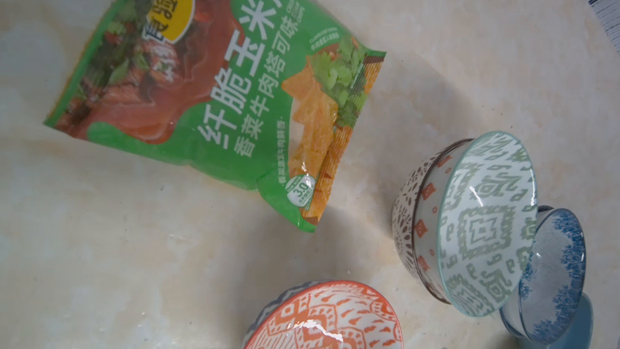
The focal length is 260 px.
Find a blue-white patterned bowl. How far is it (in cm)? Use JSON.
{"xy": [537, 312], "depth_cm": 25.8}
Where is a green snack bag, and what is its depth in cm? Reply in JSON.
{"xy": [221, 79], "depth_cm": 12.9}
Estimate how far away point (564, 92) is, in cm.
34.3
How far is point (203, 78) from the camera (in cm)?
12.7
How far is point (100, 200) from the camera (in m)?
0.14
